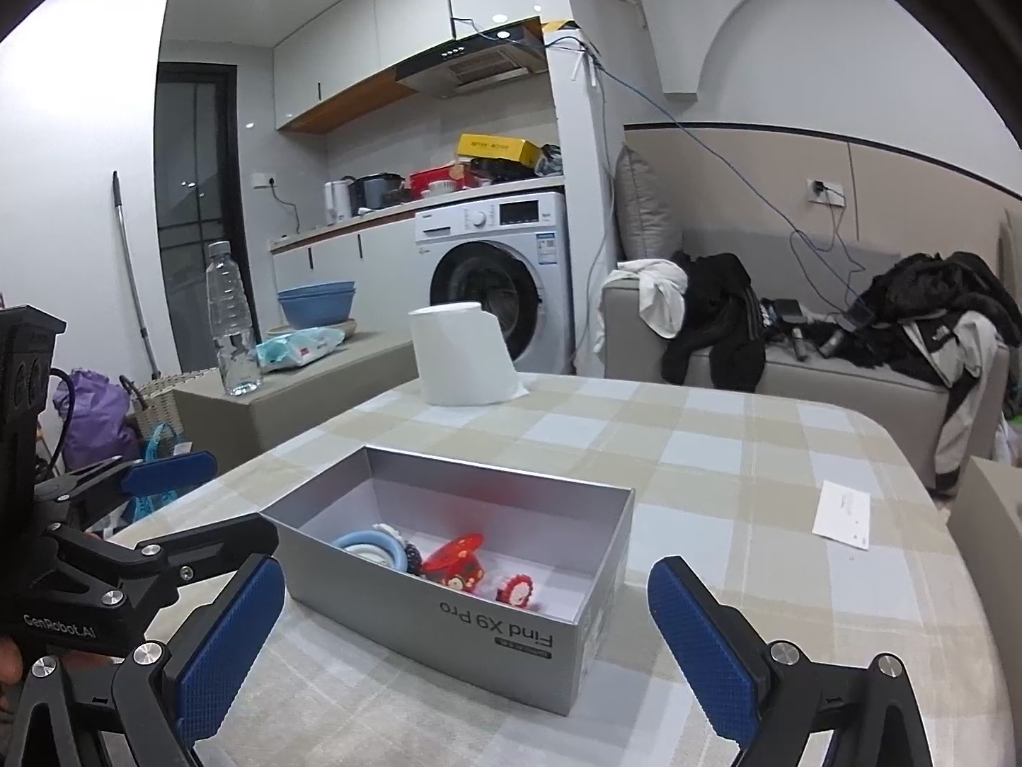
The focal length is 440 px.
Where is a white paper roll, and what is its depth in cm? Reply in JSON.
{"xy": [465, 366], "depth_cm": 53.6}
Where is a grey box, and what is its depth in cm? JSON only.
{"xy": [563, 532], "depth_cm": 23.8}
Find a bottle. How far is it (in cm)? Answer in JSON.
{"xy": [233, 334], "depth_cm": 52.8}
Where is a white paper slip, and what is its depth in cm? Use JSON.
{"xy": [839, 507], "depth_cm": 24.8}
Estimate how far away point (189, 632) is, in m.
0.07
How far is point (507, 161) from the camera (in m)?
1.40
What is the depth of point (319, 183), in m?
2.37
